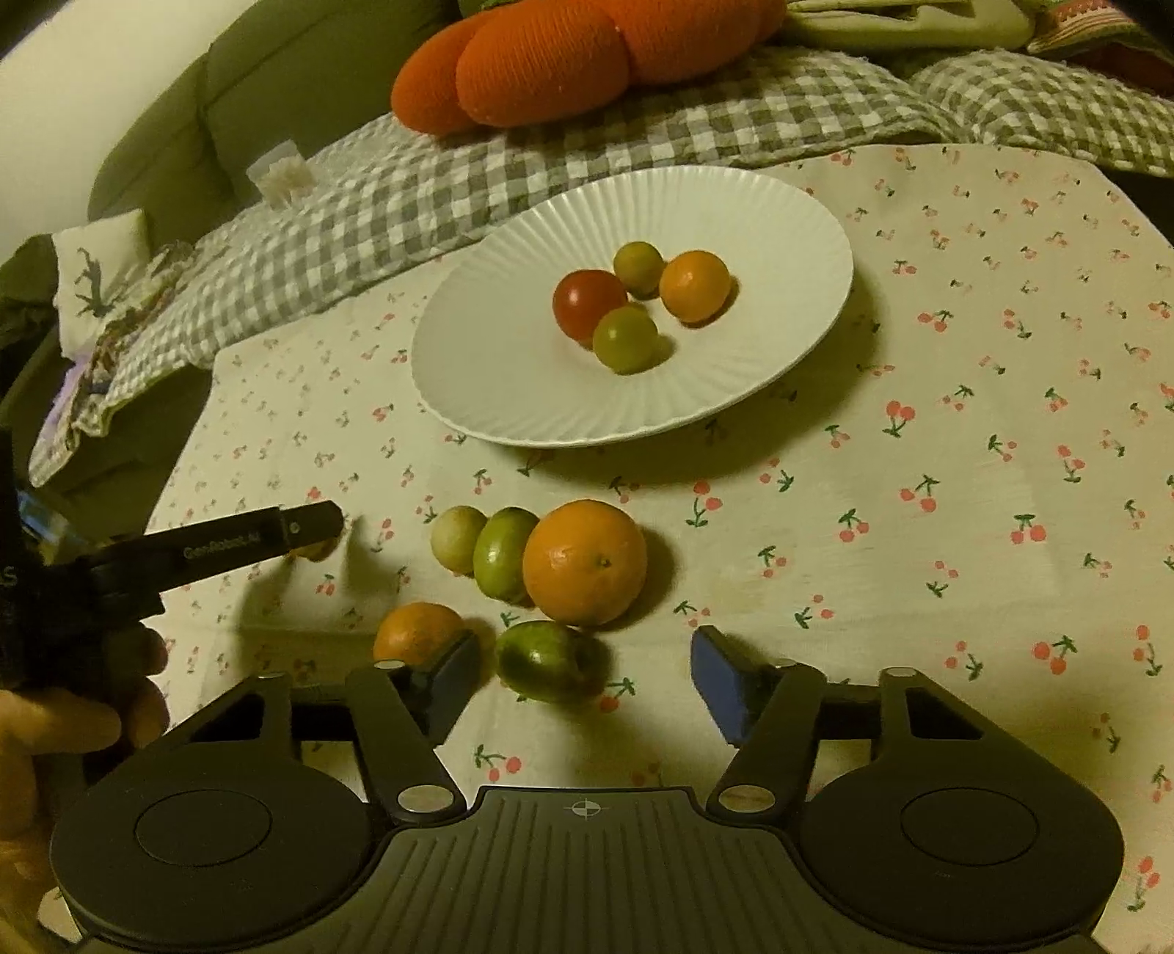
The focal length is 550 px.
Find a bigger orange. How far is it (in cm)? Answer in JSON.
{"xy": [585, 561], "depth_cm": 16.9}
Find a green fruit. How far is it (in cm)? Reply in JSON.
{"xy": [499, 548], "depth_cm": 19.4}
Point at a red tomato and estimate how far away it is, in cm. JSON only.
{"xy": [585, 296], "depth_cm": 24.3}
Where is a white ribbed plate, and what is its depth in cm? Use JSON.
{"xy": [495, 369], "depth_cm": 25.0}
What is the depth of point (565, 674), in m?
0.165
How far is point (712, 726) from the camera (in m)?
0.156
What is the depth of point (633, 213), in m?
0.283
